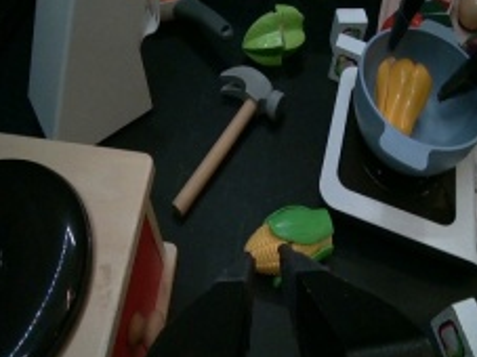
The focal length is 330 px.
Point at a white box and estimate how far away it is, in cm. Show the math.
Pixel: (93, 47)
Opposite edges: (32, 37), (139, 47)
Apparent size = √((139 - 32)² + (47 - 37)²) = 107 px
Actual size ≈ 9.6 cm
Distance from the camera = focal length × actual size / apparent size = 330 × 9.6 / 107 = 29.6 cm
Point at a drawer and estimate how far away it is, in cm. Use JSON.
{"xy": [129, 345], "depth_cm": 19.9}
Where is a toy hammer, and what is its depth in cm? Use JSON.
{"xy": [230, 133], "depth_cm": 31.9}
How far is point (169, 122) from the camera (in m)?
0.341
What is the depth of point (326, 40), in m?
0.400
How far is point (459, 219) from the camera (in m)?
0.286
